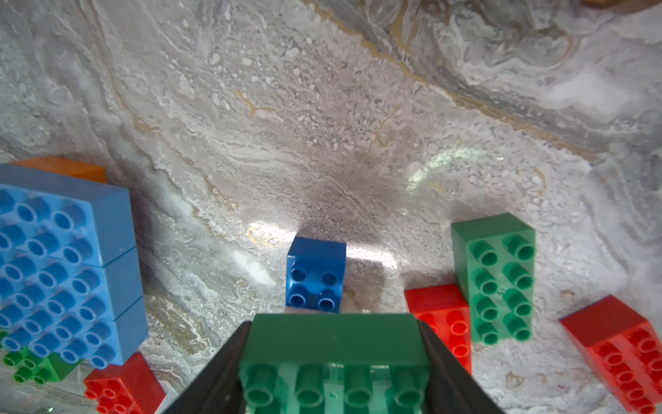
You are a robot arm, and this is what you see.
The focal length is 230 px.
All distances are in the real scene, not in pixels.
* **line length the spot at pixel x=499, y=149 to the spot at pixel x=114, y=395:** 29 centimetres
* **measured depth of the spot at pixel x=292, y=333:** 8 centimetres
* **depth to the spot at pixel x=600, y=213:** 12 centimetres
* **range to the spot at pixel x=114, y=395:** 17 centimetres
* **more remote of the spot at pixel x=219, y=150 and the spot at pixel x=243, y=277:** The spot at pixel x=243, y=277
* **depth to the spot at pixel x=499, y=149:** 12 centimetres
* **sensor-to-spot at pixel x=224, y=199 distance:** 14 centimetres
